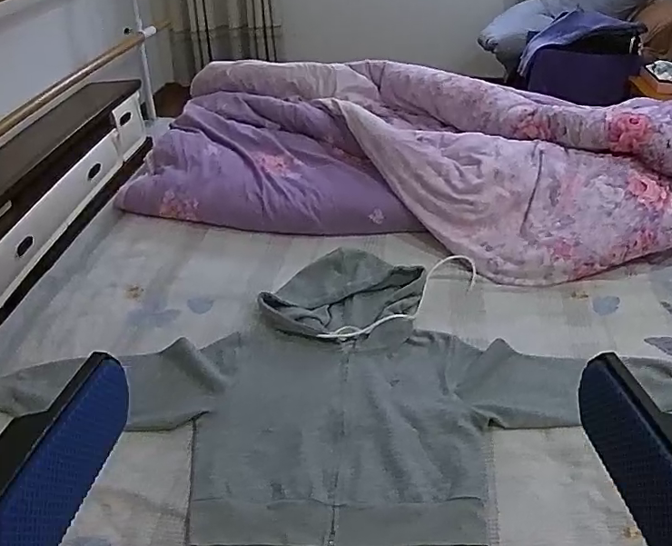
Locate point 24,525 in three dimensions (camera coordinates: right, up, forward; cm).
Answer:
(-5.6, -4.8, 8.3)

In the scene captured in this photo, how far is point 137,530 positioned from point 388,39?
10.539ft

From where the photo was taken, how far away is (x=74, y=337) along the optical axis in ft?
3.388

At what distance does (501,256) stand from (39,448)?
114.4cm

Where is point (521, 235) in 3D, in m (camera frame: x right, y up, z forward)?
(0.402, 0.075, 1.169)

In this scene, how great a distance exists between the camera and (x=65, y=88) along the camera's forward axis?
2.096 m

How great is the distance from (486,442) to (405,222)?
604 millimetres

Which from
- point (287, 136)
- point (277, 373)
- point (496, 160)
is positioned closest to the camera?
point (277, 373)

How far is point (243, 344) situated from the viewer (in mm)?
1033

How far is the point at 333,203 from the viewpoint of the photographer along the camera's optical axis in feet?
4.255

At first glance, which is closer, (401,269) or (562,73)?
(401,269)

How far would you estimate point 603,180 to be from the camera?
45.28 inches

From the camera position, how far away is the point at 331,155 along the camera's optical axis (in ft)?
4.723

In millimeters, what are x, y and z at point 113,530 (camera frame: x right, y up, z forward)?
(-323, -386, 718)

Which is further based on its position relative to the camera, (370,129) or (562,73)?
(562,73)

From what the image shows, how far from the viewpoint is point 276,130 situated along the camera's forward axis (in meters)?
1.573

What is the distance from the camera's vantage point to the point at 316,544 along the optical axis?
70.5 centimetres

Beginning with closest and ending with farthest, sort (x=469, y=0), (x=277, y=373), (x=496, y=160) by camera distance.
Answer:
(x=277, y=373) → (x=496, y=160) → (x=469, y=0)

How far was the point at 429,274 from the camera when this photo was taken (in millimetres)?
1174

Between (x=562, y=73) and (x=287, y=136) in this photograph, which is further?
(x=562, y=73)

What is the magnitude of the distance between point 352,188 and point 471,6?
2.411m

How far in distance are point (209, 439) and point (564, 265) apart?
2.512ft

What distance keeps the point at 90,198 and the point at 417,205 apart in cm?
167.9
